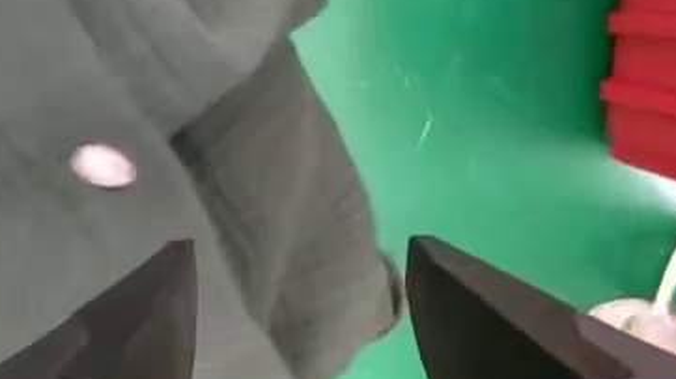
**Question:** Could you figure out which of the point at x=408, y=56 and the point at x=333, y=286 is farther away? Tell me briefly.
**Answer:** The point at x=408, y=56.

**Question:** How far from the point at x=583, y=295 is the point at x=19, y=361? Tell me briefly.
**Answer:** Around 0.355 m, point to point.

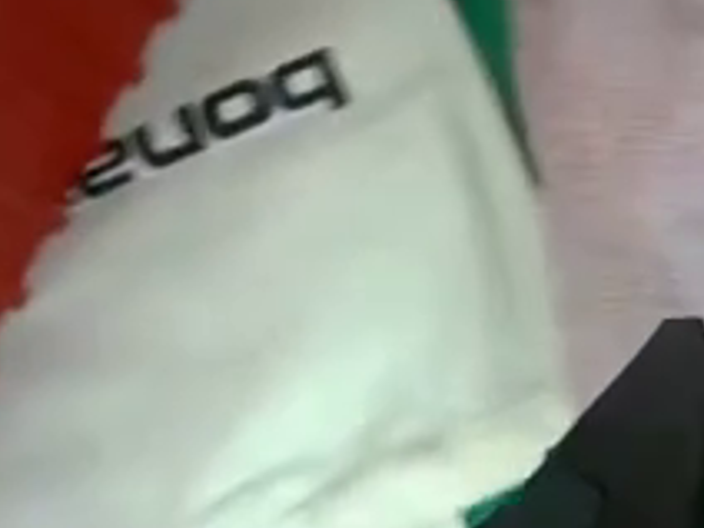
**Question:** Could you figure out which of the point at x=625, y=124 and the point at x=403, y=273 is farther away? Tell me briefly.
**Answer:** The point at x=403, y=273.

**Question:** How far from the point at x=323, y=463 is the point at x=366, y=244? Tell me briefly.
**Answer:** Around 0.080 m, point to point.

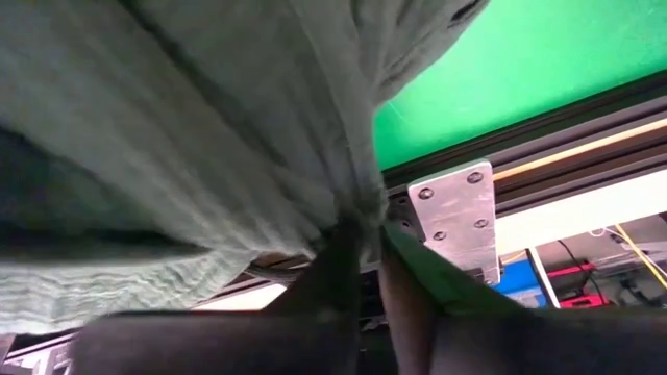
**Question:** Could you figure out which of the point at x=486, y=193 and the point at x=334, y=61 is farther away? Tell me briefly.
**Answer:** The point at x=486, y=193.

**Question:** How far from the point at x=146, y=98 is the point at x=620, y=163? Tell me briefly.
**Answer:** Around 0.271 m, point to point.

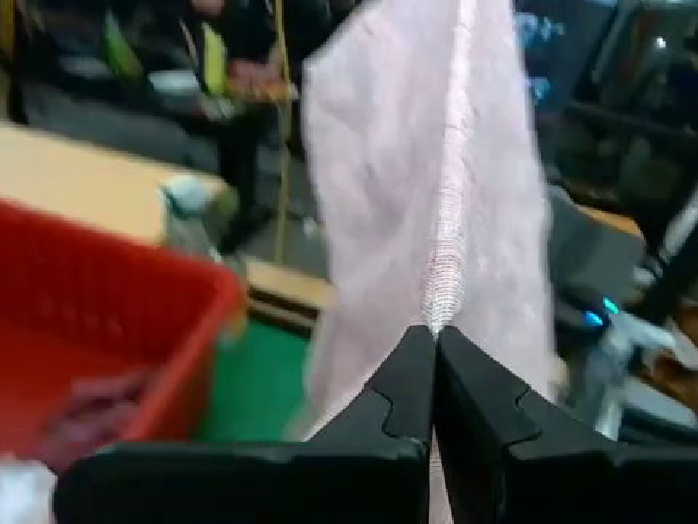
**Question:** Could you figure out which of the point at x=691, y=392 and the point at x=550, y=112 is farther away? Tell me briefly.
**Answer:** The point at x=550, y=112.

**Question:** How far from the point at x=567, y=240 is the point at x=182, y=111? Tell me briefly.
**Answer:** Around 1.569 m, point to point.

